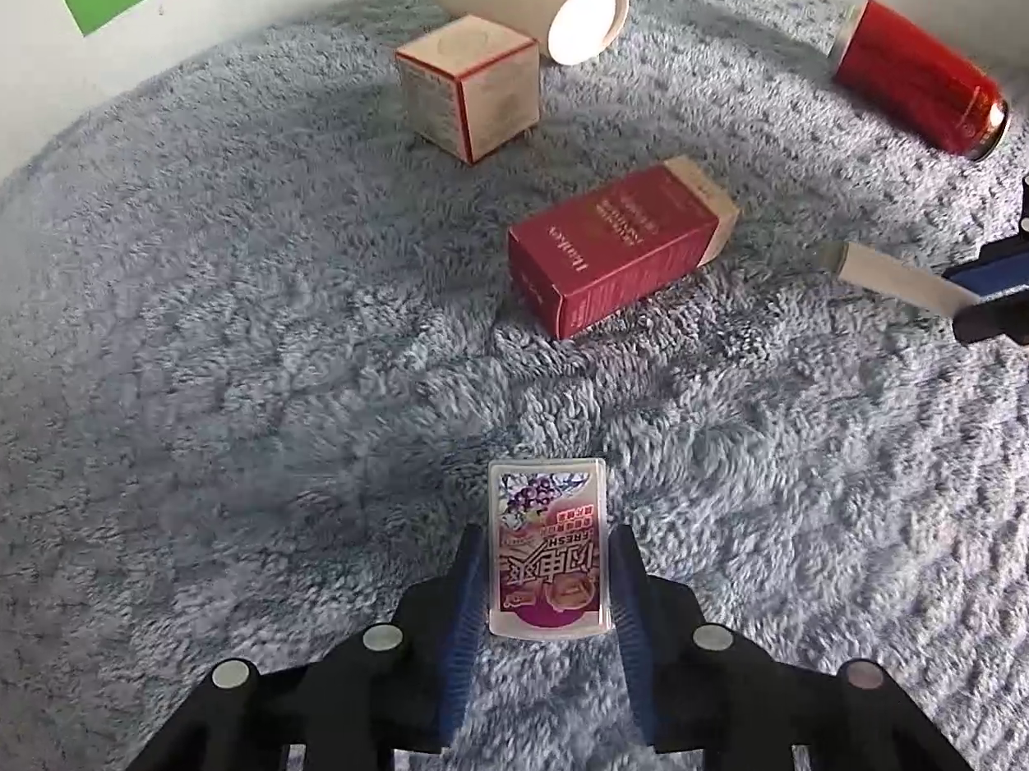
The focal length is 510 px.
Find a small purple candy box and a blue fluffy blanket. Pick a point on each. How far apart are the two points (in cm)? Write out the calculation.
Small purple candy box: at (548, 525), depth ≈ 11.6 cm
Blue fluffy blanket: at (217, 405), depth ≈ 14.3 cm
Gap in the image plane ≈ 11.5 cm
Depth gap = 14.3 - 11.6 = 2.7 cm
Distance = √(gap in the image plane² + depth gap²) = √(11.5² + 2.7²) = 11.8 cm
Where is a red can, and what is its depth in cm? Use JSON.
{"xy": [920, 78], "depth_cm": 17.1}
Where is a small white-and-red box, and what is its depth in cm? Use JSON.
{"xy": [468, 89], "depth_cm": 14.5}
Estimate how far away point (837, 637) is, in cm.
12.7
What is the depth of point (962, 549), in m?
0.136
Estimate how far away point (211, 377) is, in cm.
14.6
